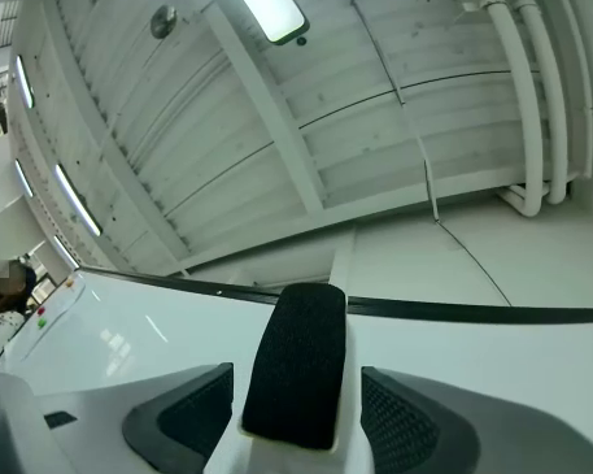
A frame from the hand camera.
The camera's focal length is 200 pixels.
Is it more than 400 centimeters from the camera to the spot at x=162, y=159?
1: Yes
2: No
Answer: 2
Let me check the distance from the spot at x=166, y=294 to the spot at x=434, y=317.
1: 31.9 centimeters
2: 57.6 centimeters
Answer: 1
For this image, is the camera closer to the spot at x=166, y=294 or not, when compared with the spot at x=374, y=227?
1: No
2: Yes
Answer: 2
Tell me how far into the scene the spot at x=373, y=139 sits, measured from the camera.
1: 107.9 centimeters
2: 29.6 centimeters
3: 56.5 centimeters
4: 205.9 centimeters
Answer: 1
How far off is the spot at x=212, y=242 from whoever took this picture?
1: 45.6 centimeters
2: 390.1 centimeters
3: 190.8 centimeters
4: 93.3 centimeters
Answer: 3
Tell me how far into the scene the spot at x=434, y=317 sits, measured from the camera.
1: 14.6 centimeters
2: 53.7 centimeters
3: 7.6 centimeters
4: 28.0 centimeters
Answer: 1
